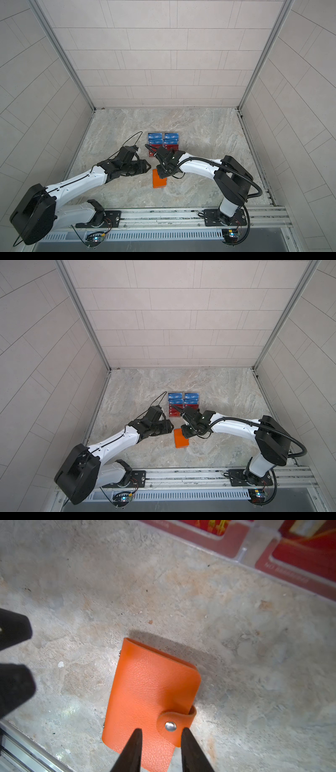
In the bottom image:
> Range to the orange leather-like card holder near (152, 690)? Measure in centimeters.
11.7 cm
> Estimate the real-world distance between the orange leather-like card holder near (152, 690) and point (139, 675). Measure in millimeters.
16 mm
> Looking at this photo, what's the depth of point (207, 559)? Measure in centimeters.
11.3 cm
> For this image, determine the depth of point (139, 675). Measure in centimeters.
11.8 cm
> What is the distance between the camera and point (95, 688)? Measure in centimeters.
14.9 cm
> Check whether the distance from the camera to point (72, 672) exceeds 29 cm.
no
